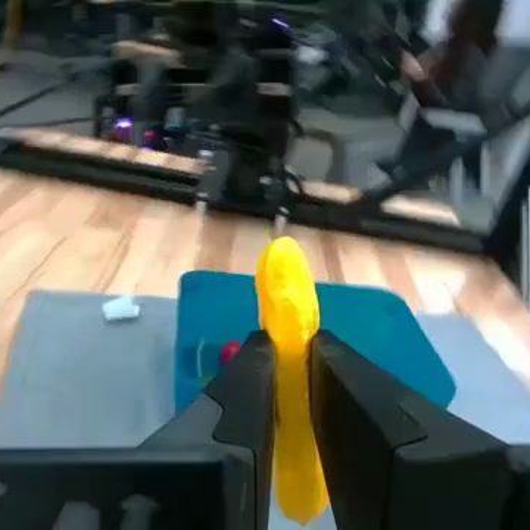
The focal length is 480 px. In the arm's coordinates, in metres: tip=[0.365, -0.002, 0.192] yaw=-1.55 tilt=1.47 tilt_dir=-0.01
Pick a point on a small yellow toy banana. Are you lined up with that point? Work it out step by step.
Small yellow toy banana: pixel (287, 367)
Spot straight below the gripper: (289, 352)
Gap right in the image: about -0.001 m
Gap up in the image: about -0.008 m
Image right, in the arm's axes = (cos(yaw), sin(yaw)) = (cos(-1.55), sin(-1.55)) = (0.021, -1.000)
Image up, in the arm's axes = (-sin(yaw), cos(yaw)) = (1.000, 0.021)
Move = gap right * image right + gap up * image up = -0.001 * (0.021, -1.000) + (-0.008) * (1.000, 0.021) = (-0.008, 0.001) m
Target = tip + move = (0.365, -0.002) + (-0.008, 0.001) = (0.357, -0.001) m
Distance to move = sqrt((-0.008)^2 + 0.001^2) = 0.008 m
Lined up (within 0.02 m)? 0.008 < 0.02, so yes
